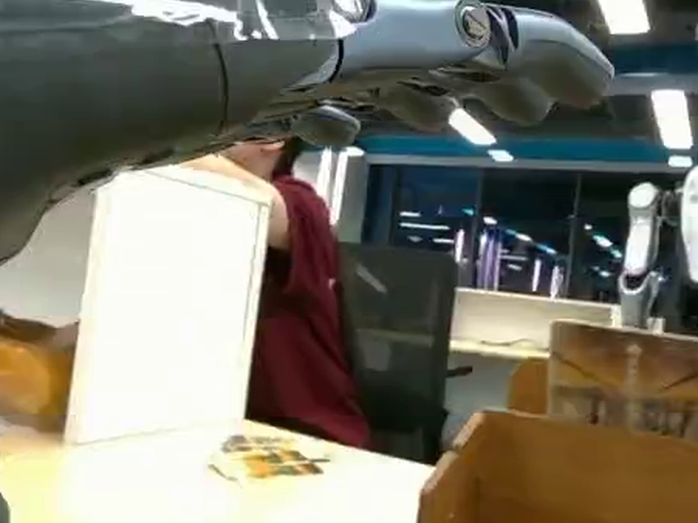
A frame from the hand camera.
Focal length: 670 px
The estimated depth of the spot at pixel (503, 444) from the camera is 219 millimetres.
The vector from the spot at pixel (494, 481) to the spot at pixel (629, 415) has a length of 52 millimetres.
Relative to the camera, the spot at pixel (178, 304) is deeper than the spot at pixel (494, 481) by 404 millimetres.
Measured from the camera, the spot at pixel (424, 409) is 1308 millimetres away.
